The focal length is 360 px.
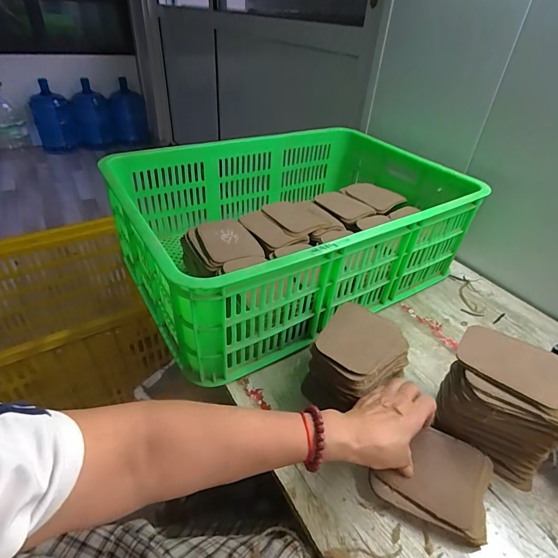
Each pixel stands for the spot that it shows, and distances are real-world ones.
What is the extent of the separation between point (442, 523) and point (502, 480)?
0.120 m

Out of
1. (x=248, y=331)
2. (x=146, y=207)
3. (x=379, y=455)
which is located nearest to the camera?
(x=379, y=455)

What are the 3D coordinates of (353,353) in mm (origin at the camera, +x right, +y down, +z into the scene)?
(93, 93, 443)

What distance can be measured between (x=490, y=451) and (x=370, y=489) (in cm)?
16.4

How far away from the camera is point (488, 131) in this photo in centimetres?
73.6

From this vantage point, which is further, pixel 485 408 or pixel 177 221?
pixel 177 221

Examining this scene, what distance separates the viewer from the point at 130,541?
36.4cm

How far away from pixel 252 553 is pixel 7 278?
1204mm

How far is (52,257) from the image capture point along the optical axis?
47.09 inches

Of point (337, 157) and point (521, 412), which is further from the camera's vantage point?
point (337, 157)

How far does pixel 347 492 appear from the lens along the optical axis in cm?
41.2

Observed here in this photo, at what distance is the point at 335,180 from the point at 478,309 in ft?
1.663

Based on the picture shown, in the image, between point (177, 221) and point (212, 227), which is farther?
point (177, 221)

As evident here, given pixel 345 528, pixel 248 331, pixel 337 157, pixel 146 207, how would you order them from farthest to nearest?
pixel 337 157 → pixel 146 207 → pixel 248 331 → pixel 345 528

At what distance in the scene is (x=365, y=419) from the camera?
0.374 meters

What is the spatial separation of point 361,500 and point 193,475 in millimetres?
222

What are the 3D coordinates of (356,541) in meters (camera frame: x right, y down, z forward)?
(0.082, 0.276, 0.375)

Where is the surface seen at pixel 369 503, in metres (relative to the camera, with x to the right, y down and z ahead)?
(0.103, 0.256, 0.405)

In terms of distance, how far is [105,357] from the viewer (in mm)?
1025

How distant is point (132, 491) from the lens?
0.272 m

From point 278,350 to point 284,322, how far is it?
60 millimetres

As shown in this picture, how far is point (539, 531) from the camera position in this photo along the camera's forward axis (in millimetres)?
396

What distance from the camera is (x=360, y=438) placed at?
34.9cm
